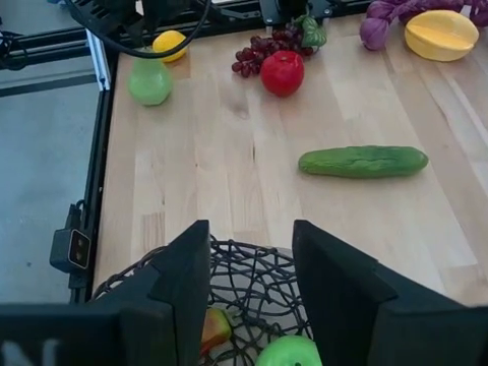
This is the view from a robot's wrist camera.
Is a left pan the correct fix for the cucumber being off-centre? no
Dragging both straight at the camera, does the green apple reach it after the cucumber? no
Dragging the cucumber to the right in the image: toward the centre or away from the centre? away from the centre
